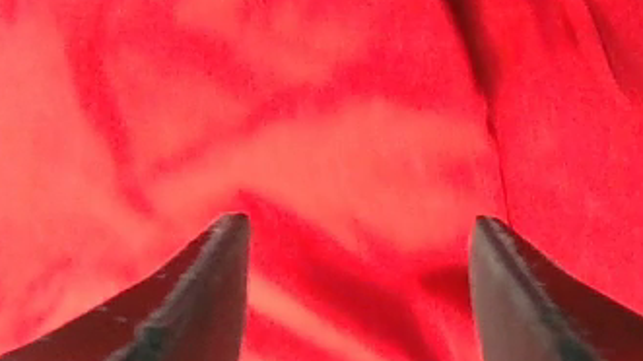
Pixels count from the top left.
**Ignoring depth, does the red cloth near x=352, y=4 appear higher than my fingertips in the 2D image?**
yes

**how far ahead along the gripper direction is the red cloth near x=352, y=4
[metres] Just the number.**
0.075

